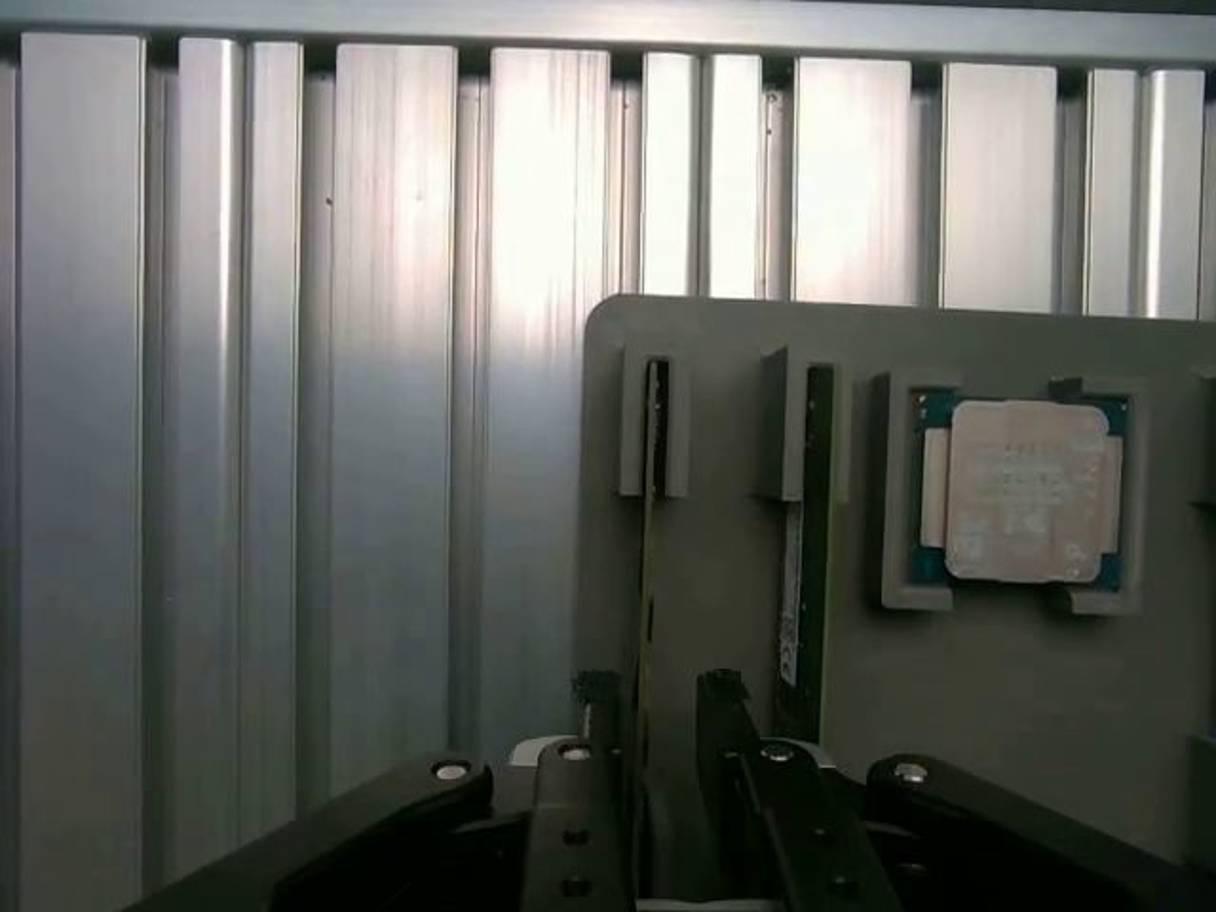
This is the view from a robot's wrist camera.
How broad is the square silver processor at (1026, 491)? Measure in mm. I'd estimate 39 mm.
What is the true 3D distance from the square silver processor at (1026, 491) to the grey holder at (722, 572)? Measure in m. Somewhere around 0.075 m.
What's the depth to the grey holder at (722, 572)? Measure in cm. Its depth is about 18.8 cm.
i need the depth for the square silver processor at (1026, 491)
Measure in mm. I'd say 177 mm.
